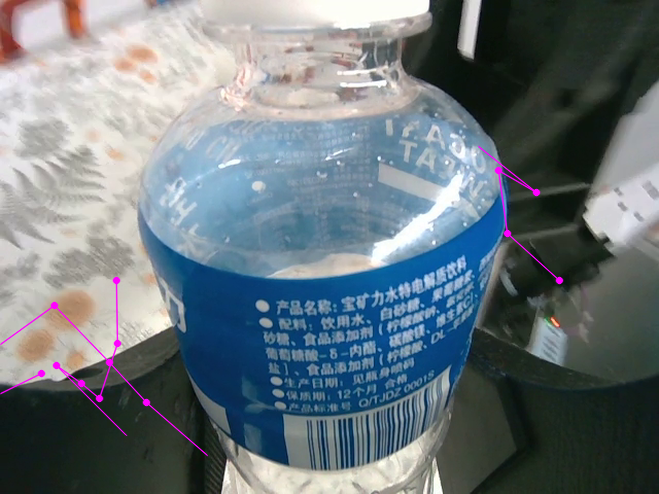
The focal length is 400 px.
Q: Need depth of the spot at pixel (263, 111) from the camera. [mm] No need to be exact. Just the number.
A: 68
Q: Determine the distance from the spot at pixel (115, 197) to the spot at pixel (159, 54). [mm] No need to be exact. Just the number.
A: 294
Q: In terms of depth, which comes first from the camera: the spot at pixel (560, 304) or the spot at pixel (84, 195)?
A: spot at pixel (84, 195)
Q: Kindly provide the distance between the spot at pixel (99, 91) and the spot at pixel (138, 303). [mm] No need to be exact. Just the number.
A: 334
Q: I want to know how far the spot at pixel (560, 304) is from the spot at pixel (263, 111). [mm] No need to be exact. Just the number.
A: 645
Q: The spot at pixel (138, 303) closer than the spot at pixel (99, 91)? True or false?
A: True
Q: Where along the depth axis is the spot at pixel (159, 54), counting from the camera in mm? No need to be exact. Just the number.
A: 636
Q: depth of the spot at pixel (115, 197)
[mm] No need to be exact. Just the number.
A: 478
